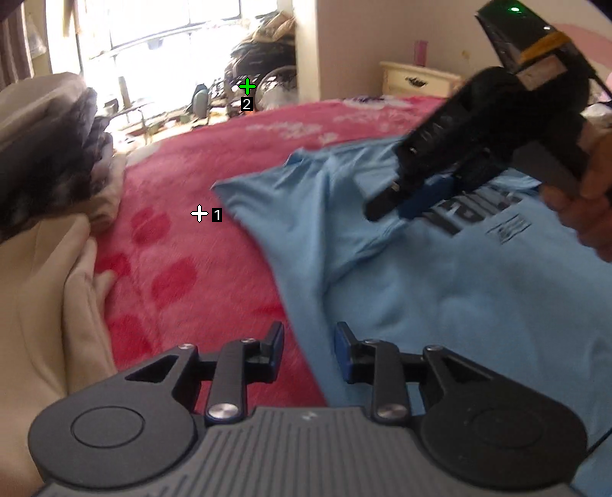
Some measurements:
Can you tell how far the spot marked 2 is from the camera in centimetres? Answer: 178.5 centimetres
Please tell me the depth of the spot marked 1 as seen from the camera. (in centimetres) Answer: 28.6 centimetres
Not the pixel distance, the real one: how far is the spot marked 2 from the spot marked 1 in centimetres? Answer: 195.2 centimetres
